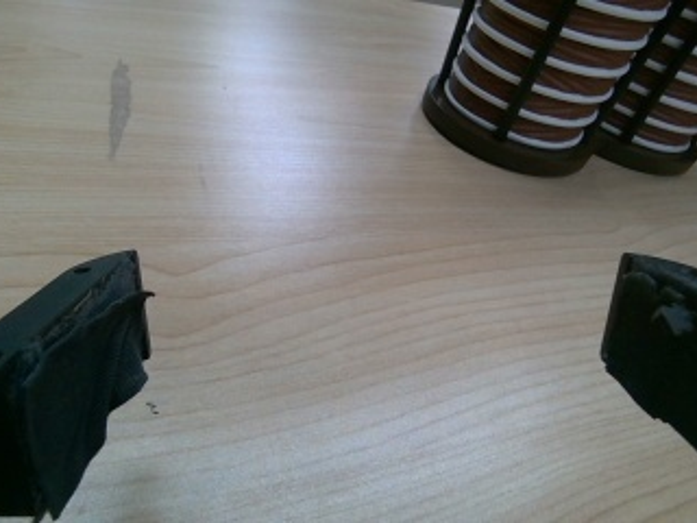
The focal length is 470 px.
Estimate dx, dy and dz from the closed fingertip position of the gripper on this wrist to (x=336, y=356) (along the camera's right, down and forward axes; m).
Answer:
(-0.009, 0.024, 0.037)

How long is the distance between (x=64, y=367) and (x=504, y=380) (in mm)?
135

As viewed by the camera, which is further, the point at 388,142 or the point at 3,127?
the point at 388,142

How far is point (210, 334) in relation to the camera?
0.14 meters

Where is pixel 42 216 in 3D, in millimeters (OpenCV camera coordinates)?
(-108, -16, 160)

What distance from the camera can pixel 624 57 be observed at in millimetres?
234

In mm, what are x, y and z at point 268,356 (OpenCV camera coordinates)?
(-24, 29, 144)

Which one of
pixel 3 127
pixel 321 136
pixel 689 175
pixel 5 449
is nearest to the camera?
pixel 5 449

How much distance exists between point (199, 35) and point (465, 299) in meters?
0.24

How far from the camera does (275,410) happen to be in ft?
0.43

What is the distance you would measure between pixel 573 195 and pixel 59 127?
10.16 inches

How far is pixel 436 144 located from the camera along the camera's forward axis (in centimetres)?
26.7

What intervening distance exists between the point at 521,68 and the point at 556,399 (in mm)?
165

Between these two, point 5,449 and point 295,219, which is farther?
point 295,219

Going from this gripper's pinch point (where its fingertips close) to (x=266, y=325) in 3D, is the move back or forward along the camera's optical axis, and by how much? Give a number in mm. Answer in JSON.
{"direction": "forward", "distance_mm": 38}

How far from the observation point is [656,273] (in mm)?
80

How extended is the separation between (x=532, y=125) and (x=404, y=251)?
11.6 centimetres

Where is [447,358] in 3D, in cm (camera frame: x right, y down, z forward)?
(3.3, 3.3, 16.1)

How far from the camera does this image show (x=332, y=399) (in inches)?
5.47

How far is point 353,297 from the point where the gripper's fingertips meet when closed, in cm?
5.7

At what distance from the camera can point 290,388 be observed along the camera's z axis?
0.14 meters

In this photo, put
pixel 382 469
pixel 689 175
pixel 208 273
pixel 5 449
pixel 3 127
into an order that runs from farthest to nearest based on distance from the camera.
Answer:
1. pixel 689 175
2. pixel 3 127
3. pixel 208 273
4. pixel 382 469
5. pixel 5 449

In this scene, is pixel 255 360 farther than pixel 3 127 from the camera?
No

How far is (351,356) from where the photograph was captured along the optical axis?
15.1 cm

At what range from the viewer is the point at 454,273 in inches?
7.58

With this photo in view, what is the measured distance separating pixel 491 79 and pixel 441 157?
0.157 ft

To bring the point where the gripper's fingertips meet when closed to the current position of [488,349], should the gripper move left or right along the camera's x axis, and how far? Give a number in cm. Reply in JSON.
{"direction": "right", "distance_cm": 4.4}
